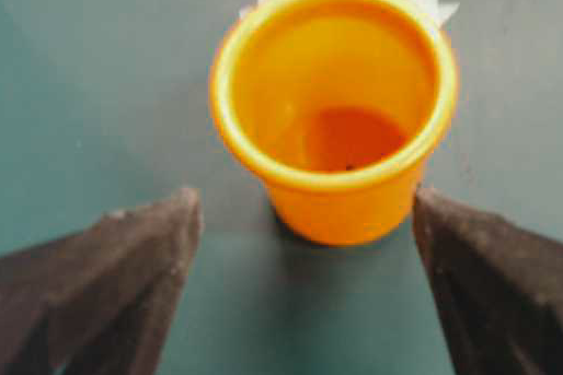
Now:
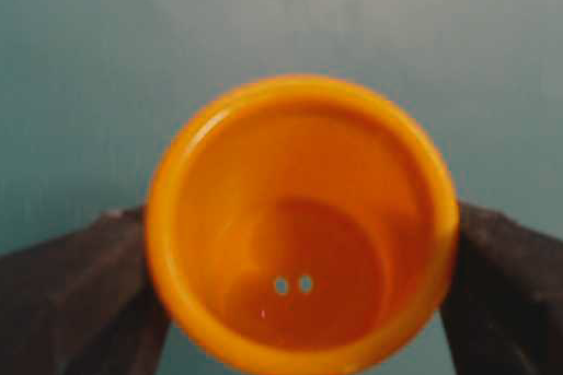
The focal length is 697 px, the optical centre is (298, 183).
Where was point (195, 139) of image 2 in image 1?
moved
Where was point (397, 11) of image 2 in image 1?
[525, 204]
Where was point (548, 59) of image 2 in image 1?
out of view
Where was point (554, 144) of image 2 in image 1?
out of view
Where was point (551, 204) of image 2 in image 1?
out of view
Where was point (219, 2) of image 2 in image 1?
hidden
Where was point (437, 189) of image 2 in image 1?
moved
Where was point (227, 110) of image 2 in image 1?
moved
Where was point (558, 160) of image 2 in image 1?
out of view
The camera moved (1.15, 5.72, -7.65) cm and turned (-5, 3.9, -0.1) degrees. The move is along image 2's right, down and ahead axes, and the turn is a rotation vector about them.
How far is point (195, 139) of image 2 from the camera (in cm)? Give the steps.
Same point in image 1: it moved, so can't triangulate
Estimated depth ≈ 12.9 cm
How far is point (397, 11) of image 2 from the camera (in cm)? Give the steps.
Same point in image 1: (525, 204)
Lens distortion: small
With the camera's turn undone = (525, 204) rotated by (5, -3.9, 0.1) degrees = (474, 144)
Disparity in y = 144 − 11 = 133 px
Pixels from centre = 144 − 183 = -39 px
Depth = (focal length × move down − pixels from centre × move ahead) / disparity = (697 × 5.72 − (-39) × (-7.65)) / 133 = (3986.84 − 298.35) / 133 = 3688.49 / 133 = 27.7 cm
